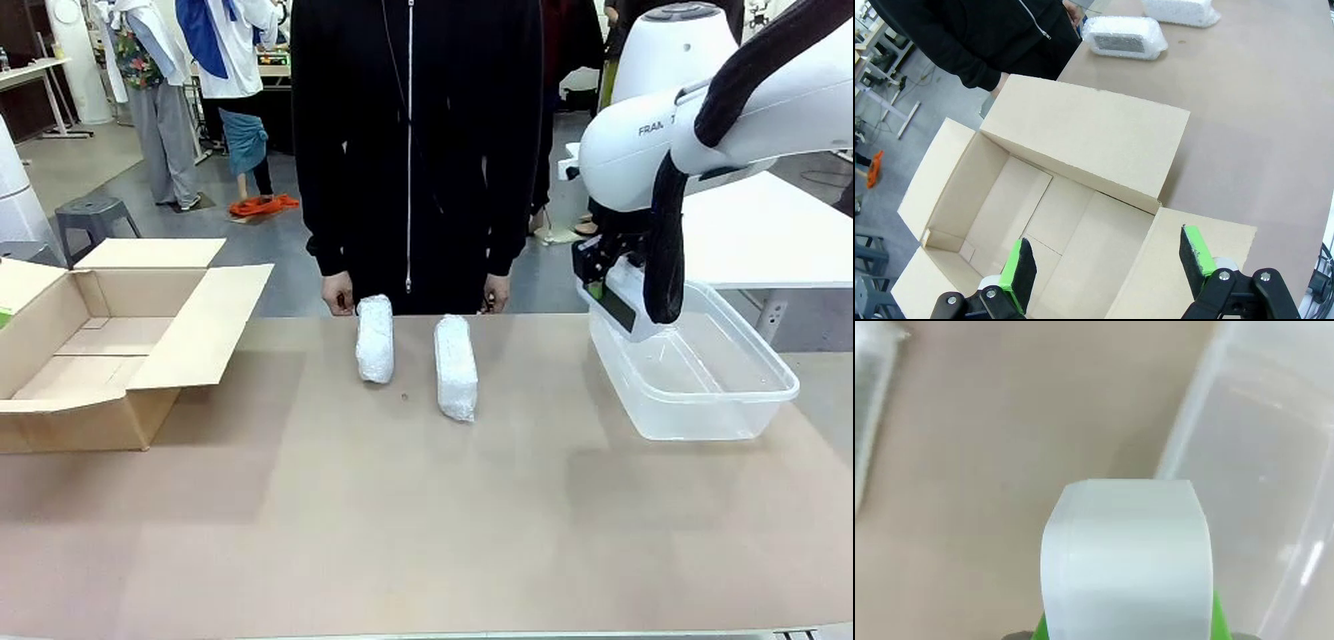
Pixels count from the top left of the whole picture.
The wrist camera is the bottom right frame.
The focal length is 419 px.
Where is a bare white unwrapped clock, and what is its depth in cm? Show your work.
Position in the image: (1129, 585)
Edges: (1045, 613), (1211, 613)
Size in the image = 1211 − 1045 = 166 px
Actual size ≈ 4.3 cm
Depth = focal length × actual size ÷ size in the image = 419 × 4.3 ÷ 166 = 10.9 cm
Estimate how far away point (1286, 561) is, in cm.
35.1
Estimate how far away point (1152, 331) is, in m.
0.310
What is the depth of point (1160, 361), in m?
0.315
